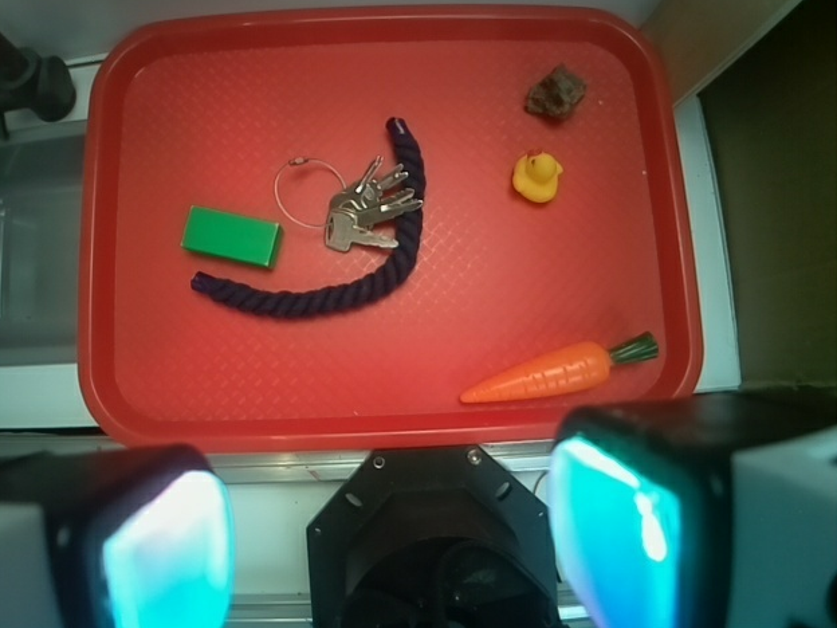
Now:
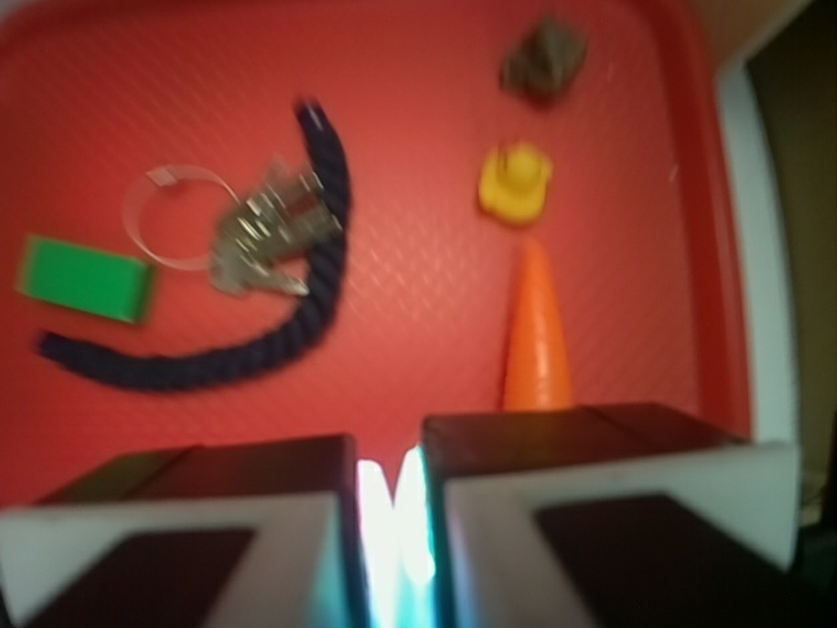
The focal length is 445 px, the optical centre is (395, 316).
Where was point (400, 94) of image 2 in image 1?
[456, 113]
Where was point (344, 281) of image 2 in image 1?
[420, 240]
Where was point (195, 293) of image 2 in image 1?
[311, 248]
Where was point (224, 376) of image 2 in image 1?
[337, 305]
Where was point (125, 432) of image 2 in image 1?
[258, 349]
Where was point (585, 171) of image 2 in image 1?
[584, 169]
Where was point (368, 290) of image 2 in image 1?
[436, 248]
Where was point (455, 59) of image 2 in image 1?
[494, 90]
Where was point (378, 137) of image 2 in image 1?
[442, 142]
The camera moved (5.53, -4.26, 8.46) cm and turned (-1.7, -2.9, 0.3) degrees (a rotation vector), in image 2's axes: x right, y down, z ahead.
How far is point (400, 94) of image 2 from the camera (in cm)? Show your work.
Same point in image 1: (456, 113)
Lens distortion: small
With the camera's turn undone = (456, 113) rotated by (1.7, 2.9, -0.3) degrees = (479, 95)
Shift in x = 479 − 400 = 79 px
Pixels from centre = 479 − 395 = 84 px
Depth = (focal length × move right − pixels from centre × move ahead) ÷ shift = (445 × 5.53 − 84 × 8.46) ÷ 79 = (2460.85 − 710.64) ÷ 79 = 1750.21 ÷ 79 = 22.2 cm
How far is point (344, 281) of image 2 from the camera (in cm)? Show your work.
Same point in image 1: (420, 240)
Lens distortion: small
With the camera's turn undone = (420, 240) rotated by (1.7, 2.9, -0.3) degrees = (442, 226)
Shift in x = 442 − 344 = 98 px
Pixels from centre = 442 − 395 = 47 px
Depth = (focal length × move right − pixels from centre × move ahead) ÷ shift = (445 × 5.53 − 47 × 8.46) ÷ 98 = (2460.85 − 397.62) ÷ 98 = 2063.23 ÷ 98 = 21.1 cm
